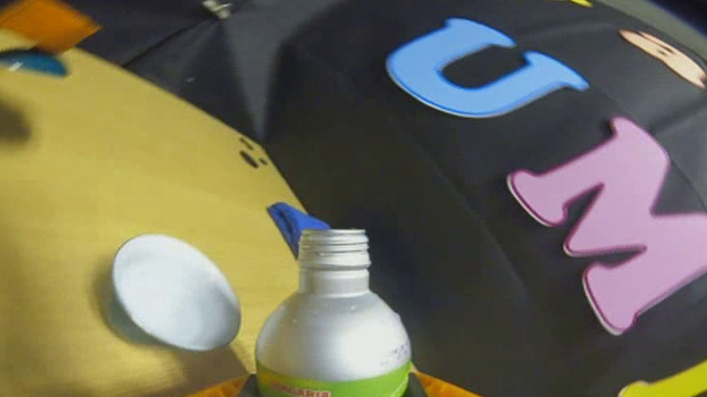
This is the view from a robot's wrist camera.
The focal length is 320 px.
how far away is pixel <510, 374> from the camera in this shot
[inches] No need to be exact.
15
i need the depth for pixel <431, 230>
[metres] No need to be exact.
0.46
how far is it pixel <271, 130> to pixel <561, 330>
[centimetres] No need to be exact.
64
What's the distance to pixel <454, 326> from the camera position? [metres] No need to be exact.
0.42
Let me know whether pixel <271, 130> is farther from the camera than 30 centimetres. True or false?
True.
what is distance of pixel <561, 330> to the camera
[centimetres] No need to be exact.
36
